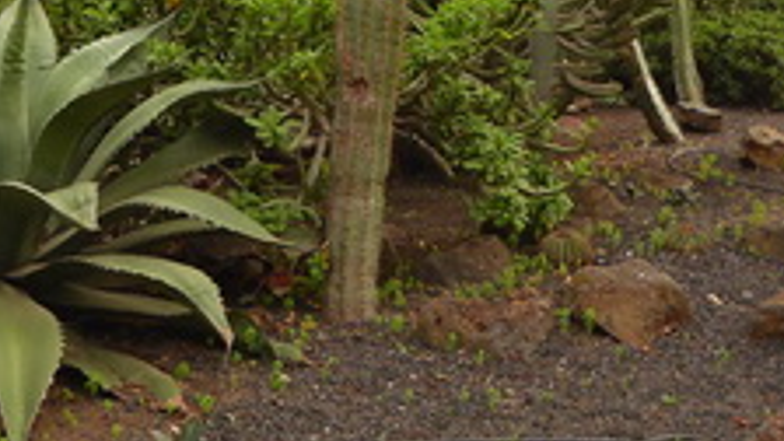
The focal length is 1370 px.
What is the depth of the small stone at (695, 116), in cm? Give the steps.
Edge pixels: (674, 113), (724, 118)
Physical size: about 31.9 cm
Size in pixels = sqrt((724 - 674)^2 + (118 - 113)^2) = 50 px
Depth = focal length * physical size / size in pixels = 1370 * 31.9 / 50 = 874.1 cm
